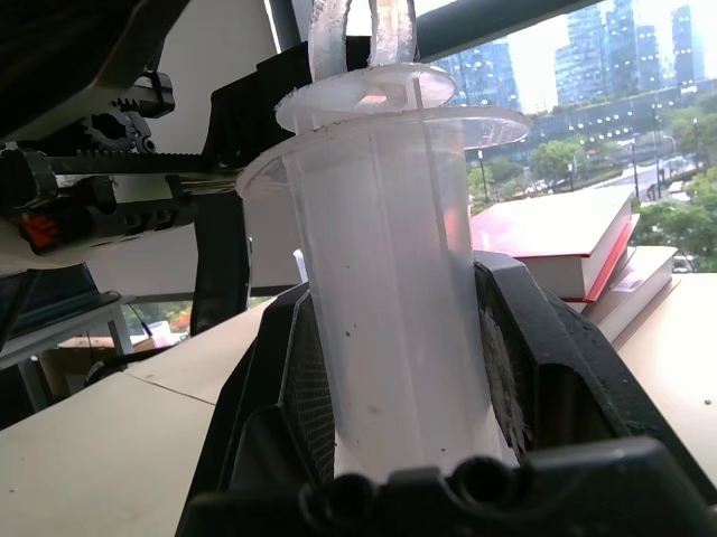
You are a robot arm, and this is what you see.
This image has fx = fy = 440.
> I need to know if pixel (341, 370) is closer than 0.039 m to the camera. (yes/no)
no
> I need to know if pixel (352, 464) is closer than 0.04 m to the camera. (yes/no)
no
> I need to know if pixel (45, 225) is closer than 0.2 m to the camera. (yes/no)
yes
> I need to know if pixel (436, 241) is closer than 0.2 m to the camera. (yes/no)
yes
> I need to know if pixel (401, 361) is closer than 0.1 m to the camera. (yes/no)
yes
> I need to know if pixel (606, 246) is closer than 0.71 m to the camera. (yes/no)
yes
